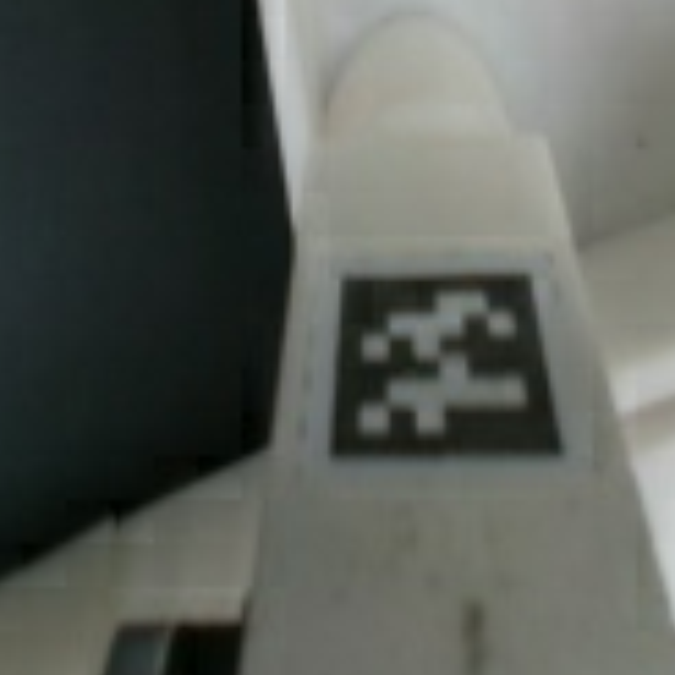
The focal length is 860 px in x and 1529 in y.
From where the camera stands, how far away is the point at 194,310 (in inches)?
5.93

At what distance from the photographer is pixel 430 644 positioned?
0.064 metres

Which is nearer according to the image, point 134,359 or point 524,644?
point 524,644

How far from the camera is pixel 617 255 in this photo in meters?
0.142

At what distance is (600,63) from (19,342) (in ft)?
0.333

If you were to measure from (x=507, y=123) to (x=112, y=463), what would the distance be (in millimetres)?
77

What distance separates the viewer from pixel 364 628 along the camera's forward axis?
0.065m

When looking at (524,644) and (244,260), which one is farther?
(244,260)

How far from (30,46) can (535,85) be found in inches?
3.19

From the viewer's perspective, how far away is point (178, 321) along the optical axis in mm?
151

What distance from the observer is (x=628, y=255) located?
0.141 metres

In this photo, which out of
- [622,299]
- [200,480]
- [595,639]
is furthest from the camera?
[200,480]

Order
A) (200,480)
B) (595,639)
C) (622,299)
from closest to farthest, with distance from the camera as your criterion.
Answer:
1. (595,639)
2. (622,299)
3. (200,480)

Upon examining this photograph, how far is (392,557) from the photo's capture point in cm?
6.8

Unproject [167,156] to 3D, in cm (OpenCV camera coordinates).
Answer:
(-2.8, -1.7, 14.4)

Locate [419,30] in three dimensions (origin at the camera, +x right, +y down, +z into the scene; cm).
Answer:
(1.3, -2.7, 13.4)

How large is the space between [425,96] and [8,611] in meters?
0.087

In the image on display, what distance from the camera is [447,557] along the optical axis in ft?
0.222

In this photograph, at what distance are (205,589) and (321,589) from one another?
0.076 m

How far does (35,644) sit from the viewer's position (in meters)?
0.145

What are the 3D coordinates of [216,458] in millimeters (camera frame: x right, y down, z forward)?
(-22, 12, 158)

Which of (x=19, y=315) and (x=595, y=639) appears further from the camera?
(x=19, y=315)

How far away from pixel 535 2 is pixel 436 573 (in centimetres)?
8.3
